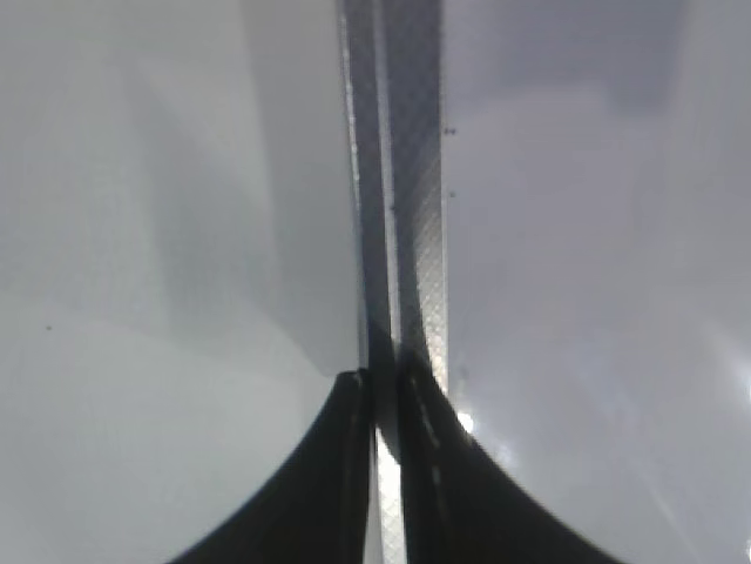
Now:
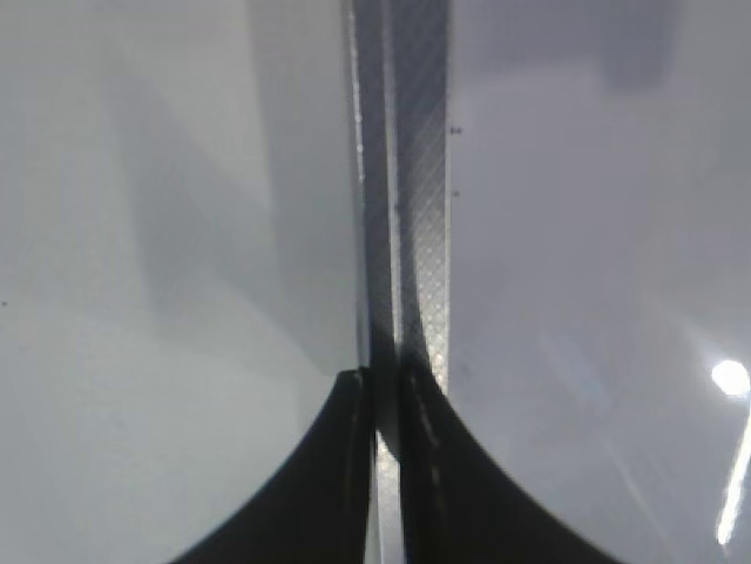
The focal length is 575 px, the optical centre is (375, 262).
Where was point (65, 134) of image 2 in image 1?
[110, 166]
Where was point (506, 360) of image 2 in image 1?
[534, 381]
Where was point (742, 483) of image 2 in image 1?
out of view
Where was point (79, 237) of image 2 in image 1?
[121, 264]
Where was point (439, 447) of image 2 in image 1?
on the gripper
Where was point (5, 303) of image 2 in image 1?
[50, 327]
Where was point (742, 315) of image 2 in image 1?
out of view
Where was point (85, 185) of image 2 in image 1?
[127, 214]
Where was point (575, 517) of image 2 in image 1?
[606, 541]
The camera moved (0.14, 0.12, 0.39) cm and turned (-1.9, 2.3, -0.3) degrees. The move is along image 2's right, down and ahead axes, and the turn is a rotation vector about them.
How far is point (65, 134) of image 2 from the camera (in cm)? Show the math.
In image 1: (110, 166)
Lens distortion: small
Corrected for the turn = (110, 166) rotated by (1.9, -2.3, 0.3) degrees = (80, 143)
Shift in x = 80 - 65 = 15 px
Pixels from centre = 80 - 375 = -295 px
Depth = (focal length × move right - pixels from centre × move ahead) / shift = (575 × 0.14 - (-295) × 0.39) / 15 = (80.5 - (-115.05)) / 15 = 195.55 / 15 = 13.0 cm
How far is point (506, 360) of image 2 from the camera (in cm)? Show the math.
In image 1: (534, 381)
Lens distortion: small
Corrected for the turn = (534, 381) rotated by (1.9, -2.3, 0.3) degrees = (508, 361)
Shift in x = 508 - 506 = 2 px, too small to triangulate
Estimated depth ≈ 16.7 cm
